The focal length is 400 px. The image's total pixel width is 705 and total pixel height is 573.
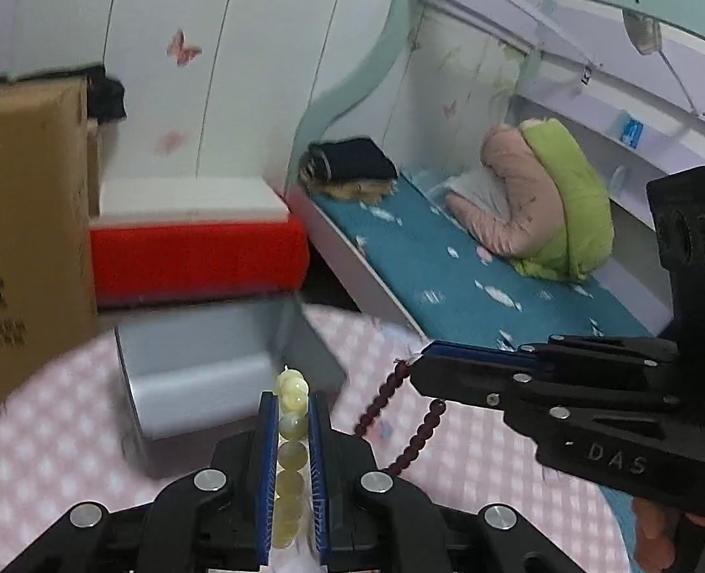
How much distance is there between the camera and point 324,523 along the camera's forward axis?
0.239ft

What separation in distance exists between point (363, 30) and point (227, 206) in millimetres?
918

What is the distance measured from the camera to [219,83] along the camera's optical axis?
1.297 metres

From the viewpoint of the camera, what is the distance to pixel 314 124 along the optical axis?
61.02 inches

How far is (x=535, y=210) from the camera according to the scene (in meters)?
1.379

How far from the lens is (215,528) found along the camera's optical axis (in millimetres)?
66

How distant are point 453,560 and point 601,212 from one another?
1.702 m

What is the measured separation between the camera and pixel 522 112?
1.926 m

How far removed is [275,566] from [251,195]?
1351 mm

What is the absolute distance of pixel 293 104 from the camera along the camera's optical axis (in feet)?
4.872

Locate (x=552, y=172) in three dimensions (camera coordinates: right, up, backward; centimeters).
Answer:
(79.1, 44.2, -139.1)

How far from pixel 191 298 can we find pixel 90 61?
0.958m

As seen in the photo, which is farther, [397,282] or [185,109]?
[185,109]

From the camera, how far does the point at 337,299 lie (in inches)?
66.91

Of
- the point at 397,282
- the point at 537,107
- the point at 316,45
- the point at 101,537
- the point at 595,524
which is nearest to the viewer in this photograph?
the point at 101,537

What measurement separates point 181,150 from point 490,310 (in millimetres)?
1233

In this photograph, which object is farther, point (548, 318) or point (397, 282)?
point (548, 318)

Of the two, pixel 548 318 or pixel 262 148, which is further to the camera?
pixel 262 148

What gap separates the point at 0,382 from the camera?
74.8 centimetres

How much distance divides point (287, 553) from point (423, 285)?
38.67 inches

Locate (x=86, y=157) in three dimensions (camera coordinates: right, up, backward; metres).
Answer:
(-0.738, 0.381, -0.921)

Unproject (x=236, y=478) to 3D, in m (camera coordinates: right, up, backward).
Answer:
(-0.025, -0.044, -0.081)

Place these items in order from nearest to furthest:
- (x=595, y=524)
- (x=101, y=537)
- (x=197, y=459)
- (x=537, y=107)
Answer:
(x=101, y=537), (x=197, y=459), (x=595, y=524), (x=537, y=107)
